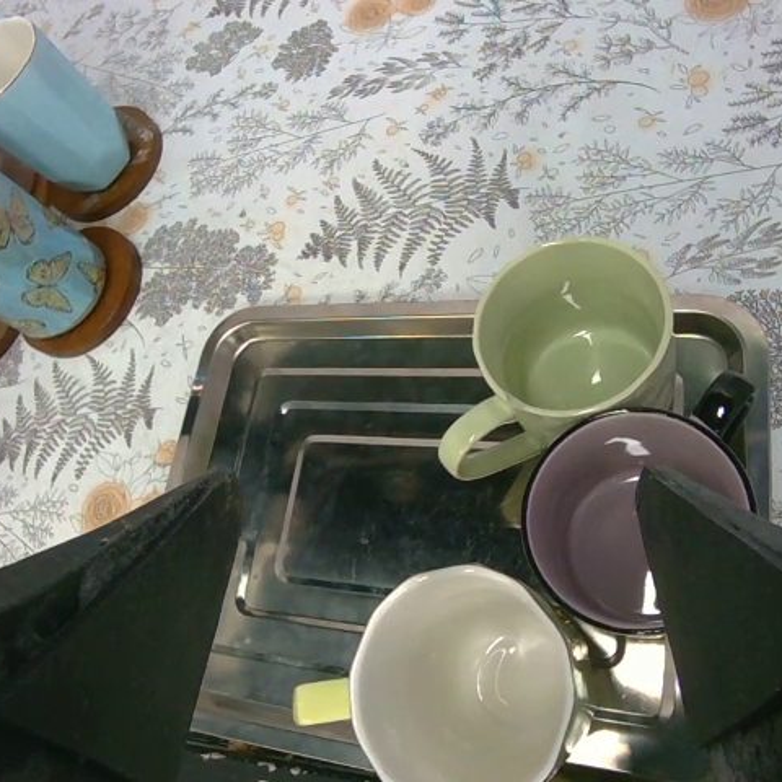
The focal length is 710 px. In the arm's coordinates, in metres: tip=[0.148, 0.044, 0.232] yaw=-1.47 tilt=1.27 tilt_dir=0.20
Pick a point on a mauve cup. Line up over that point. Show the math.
Mauve cup: pixel (580, 530)
Where the gripper would land: (565, 577)
Offset right in the image ≈ 0.004 m
Offset up in the image ≈ 0.025 m
Image right, in the arm's axes = (cos(yaw), sin(yaw)) = (cos(-1.47), sin(-1.47)) = (0.101, -0.995)
Image up, in the arm's axes = (-sin(yaw), cos(yaw)) = (0.995, 0.101)
Move = offset right × image right + offset up × image up = 0.004 × (0.101, -0.995) + 0.025 × (0.995, 0.101) = (0.025, -0.001) m
Goal = tip + move = (0.148, 0.044) + (0.025, -0.001) = (0.173, 0.043) m
Length of the move = √(0.025² + (-0.001)²) = 0.025 m
Lined up already (within 0.02 m)? 0.025 ≥ 0.02, so no
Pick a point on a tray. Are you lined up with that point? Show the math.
Tray: pixel (331, 391)
Where the gripper would land: (565, 577)
Offset right in the image ≈ -0.150 m
Offset up in the image ≈ 0.130 m
Image right, in the arm's axes = (cos(yaw), sin(yaw)) = (cos(-1.47), sin(-1.47)) = (0.101, -0.995)
Image up, in the arm's axes = (-sin(yaw), cos(yaw)) = (0.995, 0.101)
Move = offset right × image right + offset up × image up = -0.150 × (0.101, -0.995) + 0.130 × (0.995, 0.101) = (0.114, 0.162) m
Goal = tip + move = (0.148, 0.044) + (0.114, 0.162) = (0.262, 0.206) m
Length of the move = √(0.114² + 0.162²) = 0.198 m
Lined up (within 0.02 m)? 0.198 ≥ 0.02, so no
